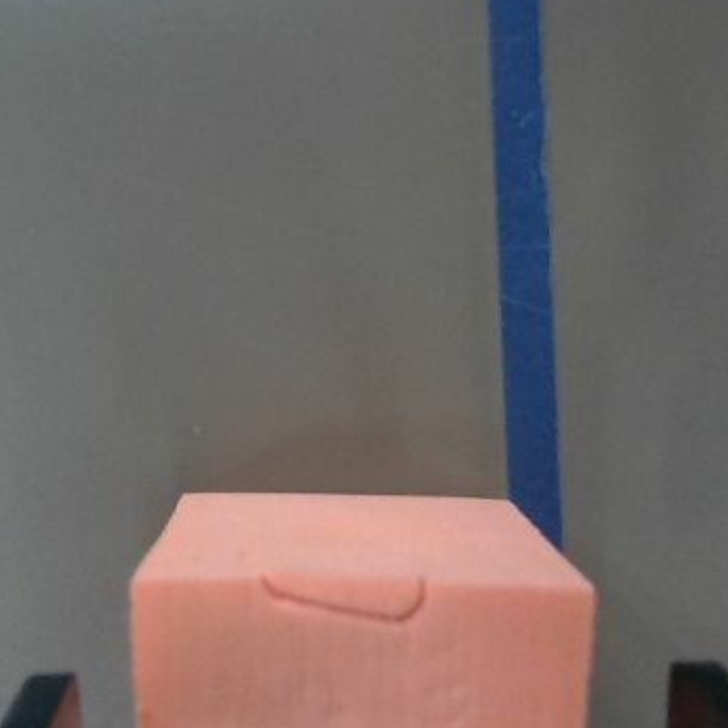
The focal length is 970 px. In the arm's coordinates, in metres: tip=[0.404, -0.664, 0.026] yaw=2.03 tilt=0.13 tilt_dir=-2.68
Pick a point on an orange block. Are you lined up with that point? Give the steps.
Orange block: at (362, 666)
Spot straight below the gripper: (367, 690)
Error right in the image ~ -0.002 m
Error up in the image ~ 0.016 m
Image right, in the arm's axes = (cos(yaw), sin(yaw)) = (cos(2.03), sin(2.03)) = (-0.443, 0.896)
Image up, in the arm's axes = (-sin(yaw), cos(yaw)) = (-0.896, -0.443)
Move = error right * image right + error up * image up = -0.002 * (-0.443, 0.896) + 0.016 * (-0.896, -0.443) = (-0.013, -0.009) m
Goal = tip + move = (0.404, -0.664) + (-0.013, -0.009) = (0.391, -0.673) m
Distance to move = sqrt((-0.013)**2 + (-0.009)**2) = 0.016 m
Lined up (within 0.02 m)? 0.016 < 0.02, so yes
